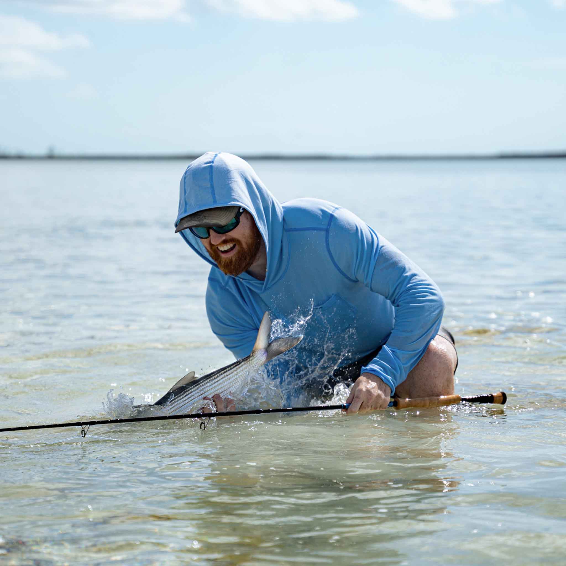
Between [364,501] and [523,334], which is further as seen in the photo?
[523,334]

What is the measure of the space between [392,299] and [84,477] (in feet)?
6.27

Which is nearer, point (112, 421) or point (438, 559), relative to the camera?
point (438, 559)

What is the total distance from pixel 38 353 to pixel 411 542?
15.8 feet

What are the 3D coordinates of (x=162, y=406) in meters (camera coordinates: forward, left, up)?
(4.57, 0.70, -0.72)

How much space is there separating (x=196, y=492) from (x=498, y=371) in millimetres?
3411

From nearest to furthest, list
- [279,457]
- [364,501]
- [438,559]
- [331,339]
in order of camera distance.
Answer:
1. [438,559]
2. [364,501]
3. [279,457]
4. [331,339]

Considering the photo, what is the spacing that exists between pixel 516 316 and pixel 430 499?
539 cm

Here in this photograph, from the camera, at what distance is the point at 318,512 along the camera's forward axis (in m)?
3.32

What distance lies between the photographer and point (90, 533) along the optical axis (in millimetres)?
3160

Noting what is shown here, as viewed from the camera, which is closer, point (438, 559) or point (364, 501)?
point (438, 559)

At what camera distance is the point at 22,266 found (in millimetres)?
12945

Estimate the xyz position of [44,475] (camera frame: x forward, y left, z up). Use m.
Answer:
(3.87, 1.18, -0.95)

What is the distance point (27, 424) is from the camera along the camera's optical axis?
4.95m

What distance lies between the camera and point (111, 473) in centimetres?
388

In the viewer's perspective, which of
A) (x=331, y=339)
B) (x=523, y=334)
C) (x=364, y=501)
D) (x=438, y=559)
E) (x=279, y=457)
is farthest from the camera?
(x=523, y=334)

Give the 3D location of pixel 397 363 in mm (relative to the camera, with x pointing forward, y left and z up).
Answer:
(4305, -631, -444)

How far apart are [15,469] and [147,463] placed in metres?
0.67

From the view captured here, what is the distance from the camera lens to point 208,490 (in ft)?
11.9

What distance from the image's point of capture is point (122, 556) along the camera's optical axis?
9.73 ft

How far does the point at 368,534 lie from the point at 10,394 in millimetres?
3448

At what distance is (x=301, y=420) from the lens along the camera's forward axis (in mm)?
4910

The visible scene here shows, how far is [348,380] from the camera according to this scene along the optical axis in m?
5.00
